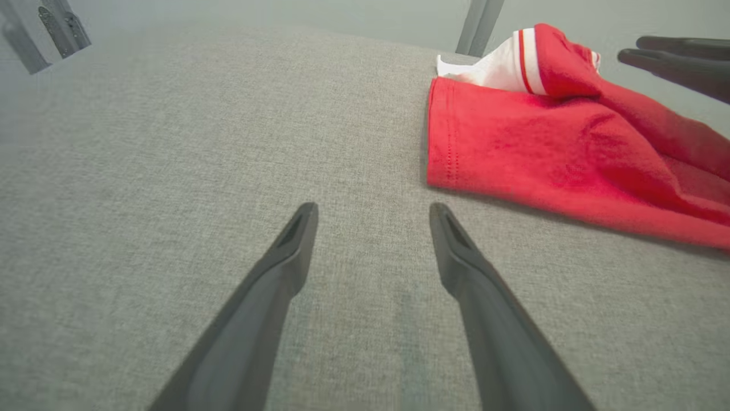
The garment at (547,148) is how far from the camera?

7.1 inches.

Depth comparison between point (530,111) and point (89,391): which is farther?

Point (530,111).

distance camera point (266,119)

8.1 inches.

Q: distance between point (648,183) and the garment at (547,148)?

2.8 inches.

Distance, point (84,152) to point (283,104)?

5.3 inches.

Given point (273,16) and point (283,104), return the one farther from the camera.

Point (273,16).

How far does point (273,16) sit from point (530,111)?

26.1 inches.

